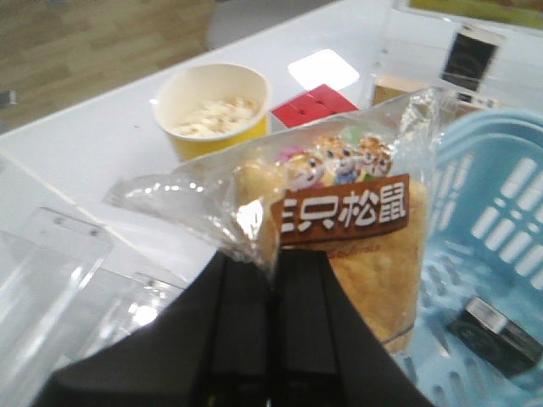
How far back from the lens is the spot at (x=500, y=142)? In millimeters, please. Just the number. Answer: 384
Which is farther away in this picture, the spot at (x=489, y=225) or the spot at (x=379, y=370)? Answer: spot at (x=489, y=225)
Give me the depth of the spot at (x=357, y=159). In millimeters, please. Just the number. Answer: 115
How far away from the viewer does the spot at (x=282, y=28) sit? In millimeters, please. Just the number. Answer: 801
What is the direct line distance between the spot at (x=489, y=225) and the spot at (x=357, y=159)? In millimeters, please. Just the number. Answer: 396
